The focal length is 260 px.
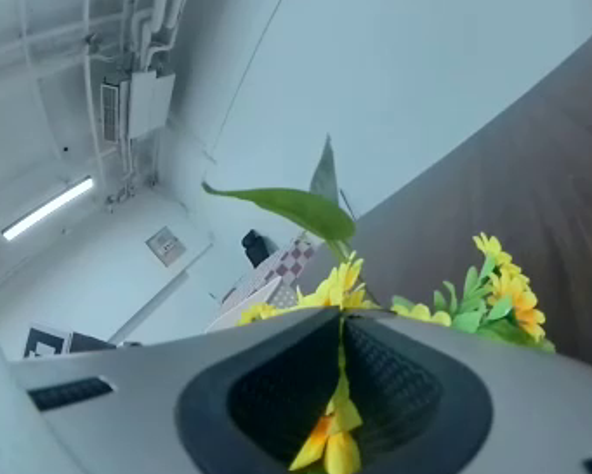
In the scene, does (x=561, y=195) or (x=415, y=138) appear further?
(x=415, y=138)

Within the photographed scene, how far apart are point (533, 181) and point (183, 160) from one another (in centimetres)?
398.4

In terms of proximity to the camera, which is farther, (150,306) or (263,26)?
(150,306)

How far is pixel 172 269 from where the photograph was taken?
165.77 inches

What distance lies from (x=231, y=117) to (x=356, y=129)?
137.5 cm

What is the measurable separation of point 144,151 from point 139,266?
5.706ft

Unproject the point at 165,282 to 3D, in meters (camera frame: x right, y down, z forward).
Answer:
(-2.031, 0.751, 4.106)

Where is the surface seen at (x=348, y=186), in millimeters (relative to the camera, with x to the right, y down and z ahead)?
(453, -435, 2242)

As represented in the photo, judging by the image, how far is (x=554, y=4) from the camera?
580 mm

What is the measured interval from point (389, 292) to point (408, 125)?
1559 mm

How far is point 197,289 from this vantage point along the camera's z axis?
4.324 m

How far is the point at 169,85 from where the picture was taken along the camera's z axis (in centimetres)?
240.3

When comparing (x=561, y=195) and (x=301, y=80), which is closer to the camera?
(x=561, y=195)

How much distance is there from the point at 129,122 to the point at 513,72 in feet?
11.072

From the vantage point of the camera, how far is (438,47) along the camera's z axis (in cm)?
111.6

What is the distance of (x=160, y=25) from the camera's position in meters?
1.549

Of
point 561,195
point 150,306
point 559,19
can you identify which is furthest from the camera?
point 150,306

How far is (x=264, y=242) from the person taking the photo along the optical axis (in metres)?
3.651

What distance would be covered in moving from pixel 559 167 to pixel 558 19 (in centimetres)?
145.3

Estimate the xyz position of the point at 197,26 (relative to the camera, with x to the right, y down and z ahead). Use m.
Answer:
(-1.042, -1.924, 1.978)

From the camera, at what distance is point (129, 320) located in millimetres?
3709

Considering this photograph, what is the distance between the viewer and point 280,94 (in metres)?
1.994

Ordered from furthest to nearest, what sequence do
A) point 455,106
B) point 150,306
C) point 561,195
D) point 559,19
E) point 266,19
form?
point 150,306 → point 266,19 → point 455,106 → point 559,19 → point 561,195
